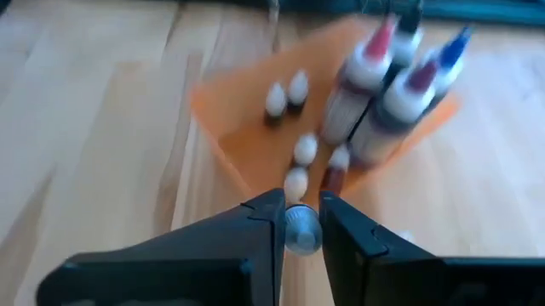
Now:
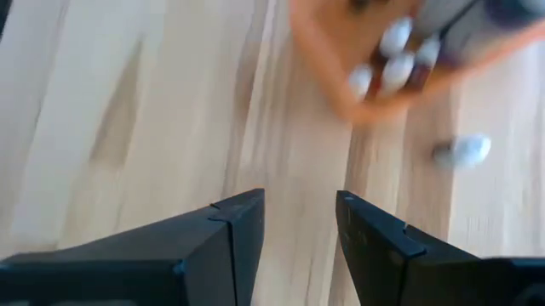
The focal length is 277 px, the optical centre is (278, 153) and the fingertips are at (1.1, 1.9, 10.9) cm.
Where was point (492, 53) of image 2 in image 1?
[389, 155]
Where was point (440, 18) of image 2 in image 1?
[341, 131]
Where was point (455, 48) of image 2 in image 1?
[358, 153]
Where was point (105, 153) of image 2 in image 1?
out of view
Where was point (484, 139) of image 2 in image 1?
[409, 230]
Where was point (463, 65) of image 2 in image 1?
[370, 166]
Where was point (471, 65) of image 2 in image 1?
[376, 165]
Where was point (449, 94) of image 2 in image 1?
[367, 193]
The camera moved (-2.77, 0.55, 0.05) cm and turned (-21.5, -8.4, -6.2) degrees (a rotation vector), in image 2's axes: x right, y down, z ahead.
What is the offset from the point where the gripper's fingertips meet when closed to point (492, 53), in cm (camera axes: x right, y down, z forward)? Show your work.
Match in image 1: (389, 155)
Lens distortion: small
Corrected for the turn = (389, 155) rotated by (21.5, 8.4, 6.2) degrees = (454, 59)
Disparity in x = 454 - 492 = -38 px
Pixels from centre = 454 - 278 = 176 px
Depth = (focal length · move right - pixels from centre · move ahead) / disparity = (277 · (-2.77) - 176 · 0.05) / (-38) = (-767.29 - 8.8) / (-38) = -776.09 / (-38) = 20.4 cm
Right of the camera ≈ 16.0 cm
Down from the camera ≈ -7.5 cm
From the fingertips = (right, down, depth) - fingertips = (16.0, -7.5, 20.4) - (1.1, 1.9, 10.9) = (14.9, -9.4, 9.5) cm
Would the fingertips close on that exact spot? no
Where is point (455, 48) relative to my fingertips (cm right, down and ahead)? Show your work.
Match in image 1: (358, 153)
Lens distortion: small
Corrected for the turn = (358, 153) rotated by (21.5, 8.4, 6.2) degrees = (418, 53)
Disparity in x = 418 - 455 = -37 px
Pixels from centre = 418 - 278 = 140 px
Depth = (focal length · move right - pixels from centre · move ahead) / disparity = (277 · (-2.77) - 140 · 0.05) / (-37) = (-767.29 - 7) / (-37) = -774.29 / (-37) = 20.9 cm
Right of the camera ≈ 13.5 cm
Down from the camera ≈ -8.1 cm
From the fingertips = (right, down, depth) - fingertips = (13.5, -8.1, 20.9) - (1.1, 1.9, 10.9) = (12.4, -10.0, 10.0) cm
Would the fingertips close on that exact spot? no
